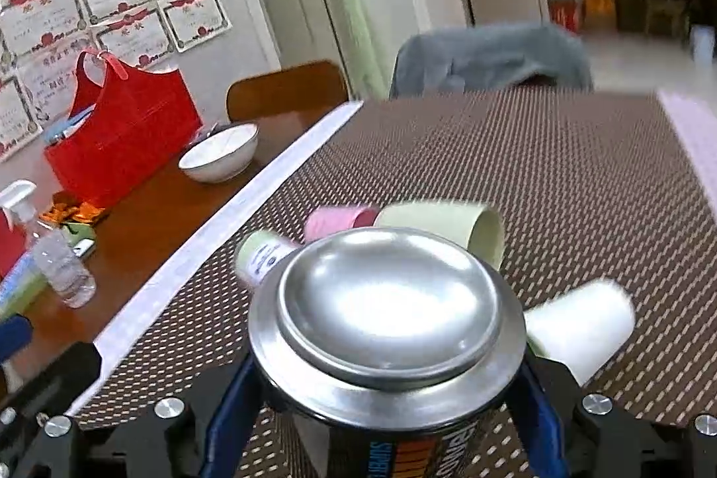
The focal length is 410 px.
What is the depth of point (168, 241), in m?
0.585
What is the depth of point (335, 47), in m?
2.356
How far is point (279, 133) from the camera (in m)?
0.862
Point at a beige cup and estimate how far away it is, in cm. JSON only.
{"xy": [473, 227], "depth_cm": 31.0}
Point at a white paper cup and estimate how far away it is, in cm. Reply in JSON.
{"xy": [584, 326], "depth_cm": 22.7}
